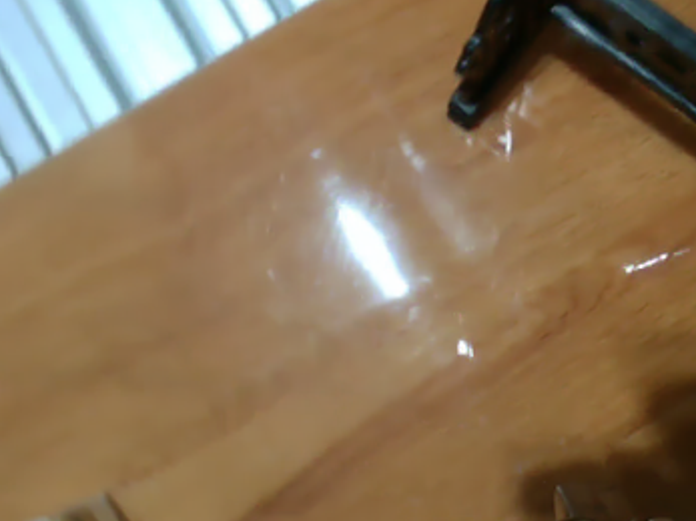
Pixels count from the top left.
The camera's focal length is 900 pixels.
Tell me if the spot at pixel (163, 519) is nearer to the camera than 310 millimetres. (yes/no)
No.
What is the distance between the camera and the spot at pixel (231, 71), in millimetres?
460 millimetres.
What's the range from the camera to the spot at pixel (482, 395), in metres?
0.431 metres.
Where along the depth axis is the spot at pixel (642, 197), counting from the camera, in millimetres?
424 millimetres.
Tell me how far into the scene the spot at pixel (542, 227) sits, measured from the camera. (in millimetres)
431 millimetres.
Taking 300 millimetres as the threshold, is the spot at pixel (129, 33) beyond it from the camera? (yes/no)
Yes.
